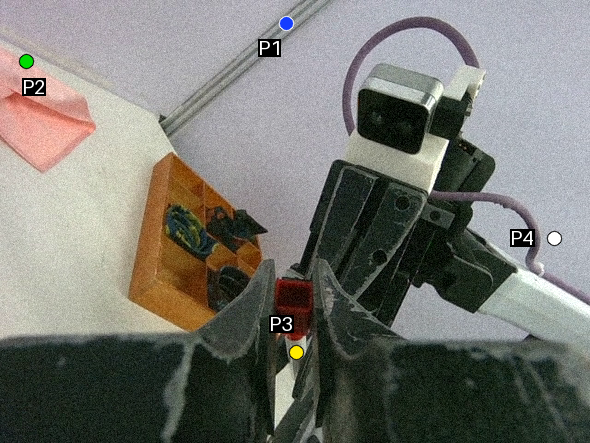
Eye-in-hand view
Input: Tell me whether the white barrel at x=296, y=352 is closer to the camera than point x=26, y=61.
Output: yes
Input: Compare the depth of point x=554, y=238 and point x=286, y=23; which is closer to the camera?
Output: point x=554, y=238
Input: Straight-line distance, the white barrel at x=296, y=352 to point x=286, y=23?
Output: 33.5 inches
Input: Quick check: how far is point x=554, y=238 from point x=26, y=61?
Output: 37.9 inches
